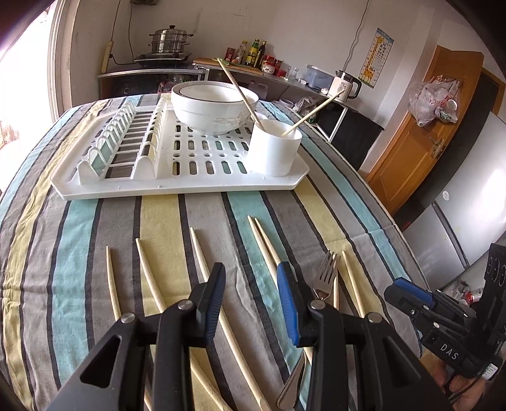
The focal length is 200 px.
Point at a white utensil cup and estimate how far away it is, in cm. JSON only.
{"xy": [271, 154], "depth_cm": 24.1}
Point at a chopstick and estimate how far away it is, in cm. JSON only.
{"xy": [197, 371], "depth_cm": 10.8}
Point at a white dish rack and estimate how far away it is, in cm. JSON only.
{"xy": [132, 150], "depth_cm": 24.0}
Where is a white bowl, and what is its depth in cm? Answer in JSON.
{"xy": [211, 107], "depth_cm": 24.6}
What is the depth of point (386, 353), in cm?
4.7
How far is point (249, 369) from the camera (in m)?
0.119
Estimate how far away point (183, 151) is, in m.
0.266
